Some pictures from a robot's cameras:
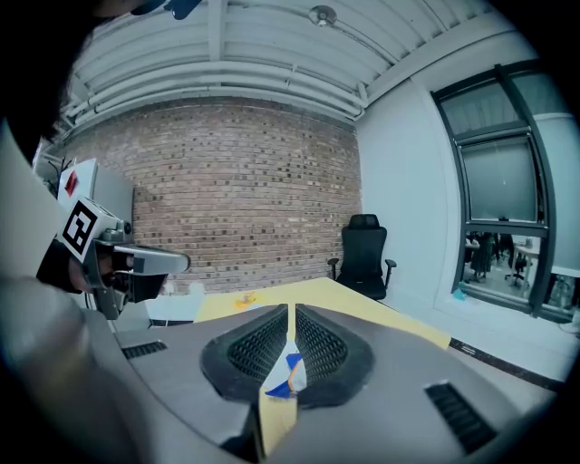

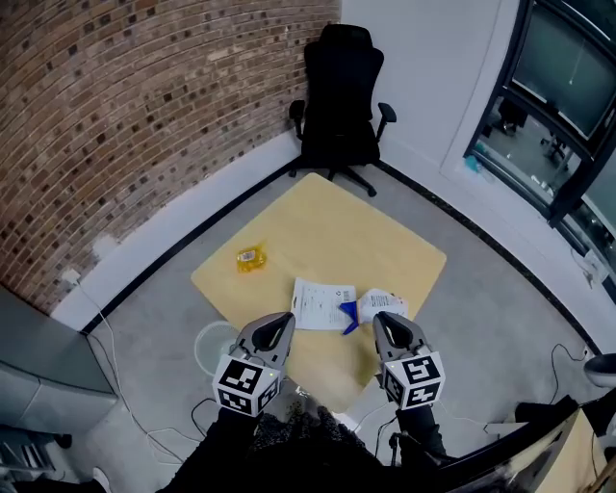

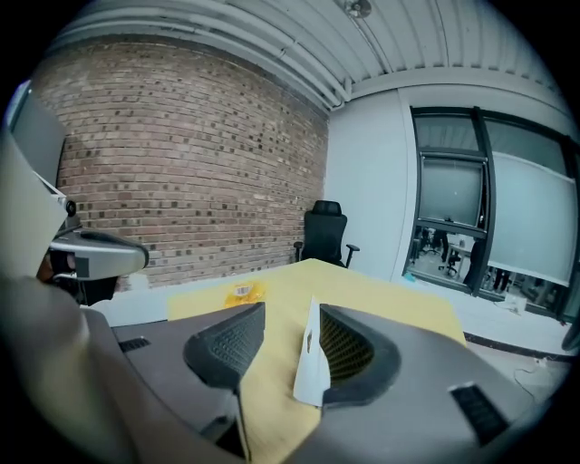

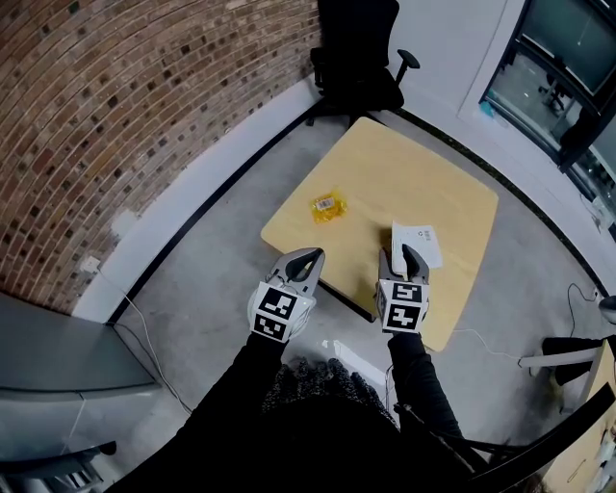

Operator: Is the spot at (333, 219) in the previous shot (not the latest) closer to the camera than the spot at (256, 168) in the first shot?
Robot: no
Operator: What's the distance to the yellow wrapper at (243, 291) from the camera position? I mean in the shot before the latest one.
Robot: about 1.0 feet
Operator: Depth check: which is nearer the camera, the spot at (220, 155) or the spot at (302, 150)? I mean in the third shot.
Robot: the spot at (220, 155)
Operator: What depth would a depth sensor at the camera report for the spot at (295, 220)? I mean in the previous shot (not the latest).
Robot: about 5.3 feet
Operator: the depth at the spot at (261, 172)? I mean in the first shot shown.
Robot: about 4.2 feet
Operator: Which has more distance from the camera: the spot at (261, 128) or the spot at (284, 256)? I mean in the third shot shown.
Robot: the spot at (284, 256)
